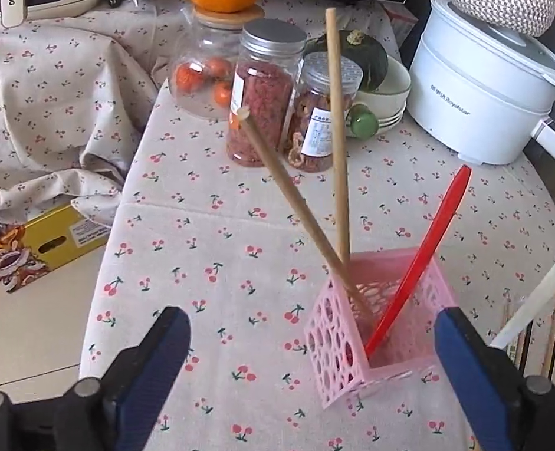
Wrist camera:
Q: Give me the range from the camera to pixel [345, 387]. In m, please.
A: 0.196 m
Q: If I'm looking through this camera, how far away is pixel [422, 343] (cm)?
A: 22.4 cm
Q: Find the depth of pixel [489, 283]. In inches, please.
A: 13.1 in
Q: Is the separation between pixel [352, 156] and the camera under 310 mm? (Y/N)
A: N
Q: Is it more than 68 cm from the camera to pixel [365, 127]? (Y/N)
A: N
